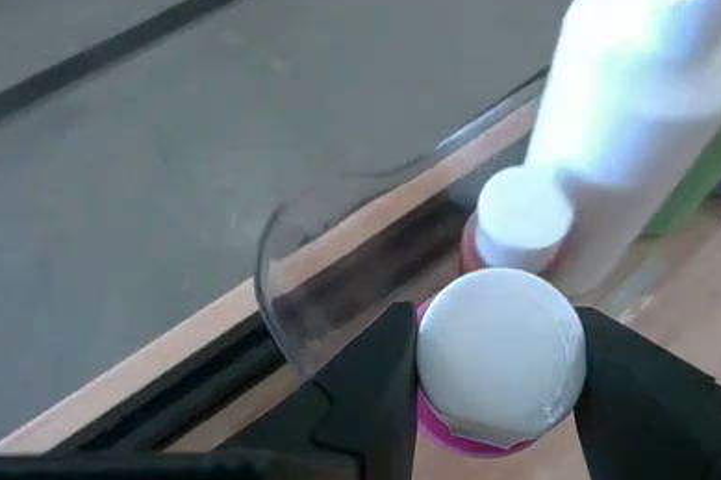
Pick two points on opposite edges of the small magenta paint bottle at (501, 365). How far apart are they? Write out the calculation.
Physical span: about 2.7 cm
Edges: (501, 269), (501, 447)
Span in pixels = 447 - 269 = 178 px
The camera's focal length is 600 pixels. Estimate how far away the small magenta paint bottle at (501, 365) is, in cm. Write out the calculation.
Distance = focal length * physical span / span in pixels = 600 * 2.7 / 178 = 9.1 cm
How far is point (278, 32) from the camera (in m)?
1.405
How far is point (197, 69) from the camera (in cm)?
135.0
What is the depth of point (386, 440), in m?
0.072
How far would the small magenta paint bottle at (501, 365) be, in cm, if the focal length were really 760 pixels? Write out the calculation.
Distance = focal length * physical span / span in pixels = 760 * 2.7 / 178 = 11.5 cm
